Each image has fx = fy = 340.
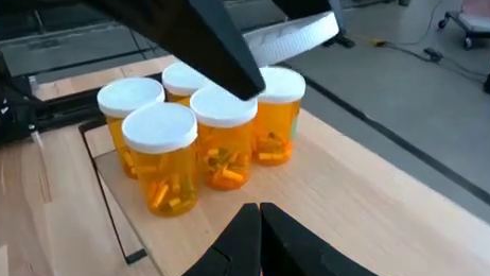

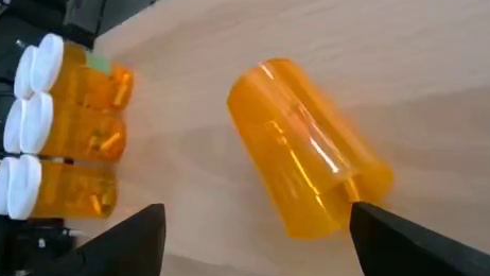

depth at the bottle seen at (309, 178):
12 centimetres
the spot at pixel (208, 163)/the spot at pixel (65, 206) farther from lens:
The spot at pixel (65, 206)
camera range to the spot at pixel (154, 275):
9 centimetres
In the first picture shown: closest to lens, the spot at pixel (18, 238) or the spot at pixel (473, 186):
The spot at pixel (18, 238)
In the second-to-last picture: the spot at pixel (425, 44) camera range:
298 centimetres
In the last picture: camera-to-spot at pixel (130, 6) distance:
251 centimetres
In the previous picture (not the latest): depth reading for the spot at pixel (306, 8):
16 centimetres
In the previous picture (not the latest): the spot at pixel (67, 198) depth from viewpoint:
44 centimetres
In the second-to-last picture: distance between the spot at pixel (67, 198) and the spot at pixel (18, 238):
7 centimetres
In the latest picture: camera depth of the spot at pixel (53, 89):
24 centimetres
